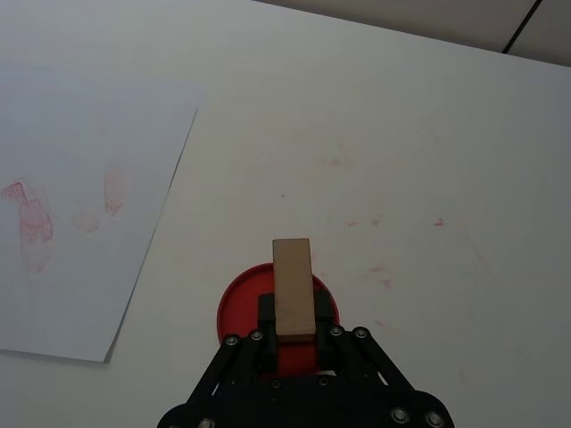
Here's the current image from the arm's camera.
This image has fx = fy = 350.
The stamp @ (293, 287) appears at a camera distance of 167 millimetres.
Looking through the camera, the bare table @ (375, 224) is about 235 millimetres away.
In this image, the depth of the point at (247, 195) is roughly 238 millimetres.
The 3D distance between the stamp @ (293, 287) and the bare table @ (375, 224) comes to 93 millimetres.
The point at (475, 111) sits 296 millimetres from the camera.
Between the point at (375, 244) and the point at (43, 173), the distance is 223 millimetres.
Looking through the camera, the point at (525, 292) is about 220 millimetres away.
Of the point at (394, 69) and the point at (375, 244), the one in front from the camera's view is the point at (375, 244).
